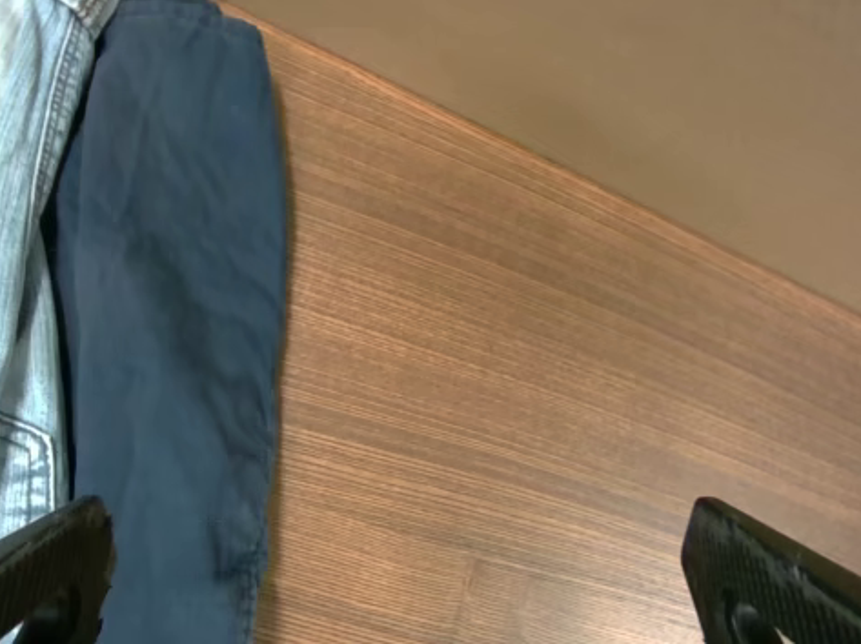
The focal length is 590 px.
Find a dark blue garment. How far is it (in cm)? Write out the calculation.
Position in the image: (170, 197)
Endpoints: (62, 318), (283, 318)
Apparent span = 283 - 62 = 221 px
True span ~ 10.6 cm
Distance = focal length * true span / apparent span = 590 * 10.6 / 221 = 28.3 cm
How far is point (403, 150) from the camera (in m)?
0.402
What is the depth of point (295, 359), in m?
0.340
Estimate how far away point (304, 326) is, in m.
0.347
